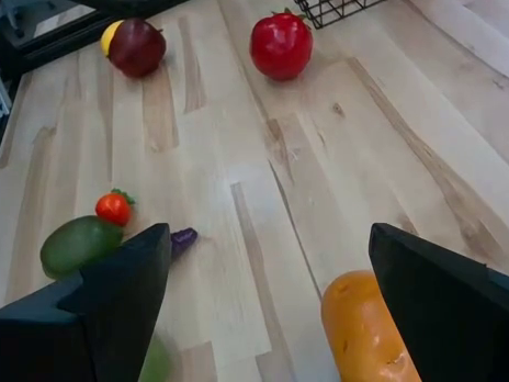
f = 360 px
**To close the horizontal gap between the apple and the gripper by moving only the gripper, should it be shifted right or left?**
left

**Would an arrow drawn from the gripper pointing toward the apple aim to the right or left?**
left

